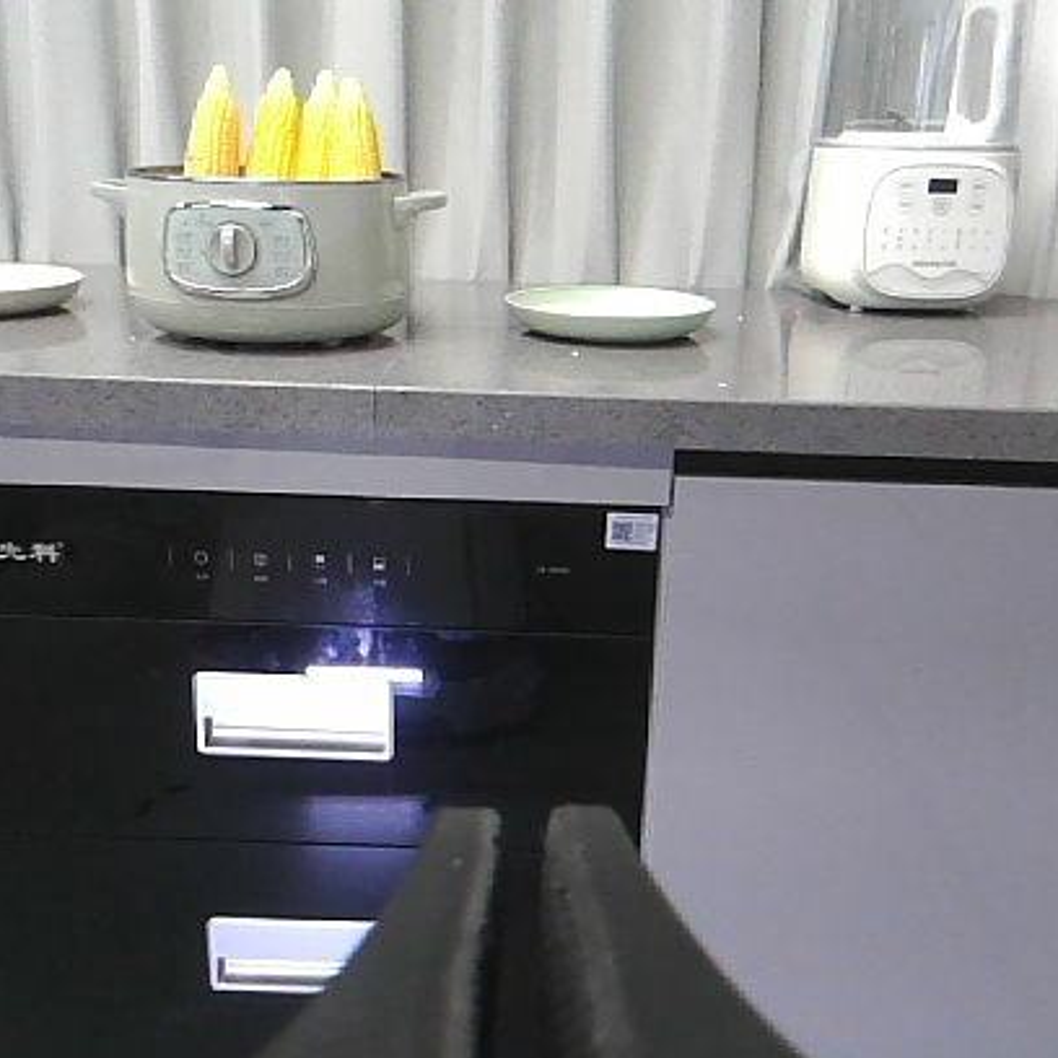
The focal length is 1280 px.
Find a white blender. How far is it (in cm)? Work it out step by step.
Location: (906, 226)
Endpoints: (812, 151), (1017, 156)
Size in pixels = √((1017 − 812)² + (156 − 151)²) = 205 px
True size ≈ 20.4 cm
Distance = focal length × true size ÷ size in pixels = 1280 × 20.4 ÷ 205 = 127.4 cm
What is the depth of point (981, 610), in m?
1.01
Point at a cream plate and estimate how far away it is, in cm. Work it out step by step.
Location: (600, 322)
Endpoints: (514, 313), (711, 313)
Size in pixels = 711 − 514 = 197 px
True size ≈ 17.7 cm
Distance = focal length × true size ÷ size in pixels = 1280 × 17.7 ÷ 197 = 115.0 cm
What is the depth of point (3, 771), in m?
1.09
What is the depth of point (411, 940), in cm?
9.1
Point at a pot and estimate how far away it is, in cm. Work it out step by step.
Location: (232, 258)
Endpoints: (126, 251), (408, 261)
Size in pixels = √((408 − 126)² + (261 − 251)²) = 282 px
True size ≈ 23.2 cm
Distance = focal length × true size ÷ size in pixels = 1280 × 23.2 ÷ 282 = 105.3 cm
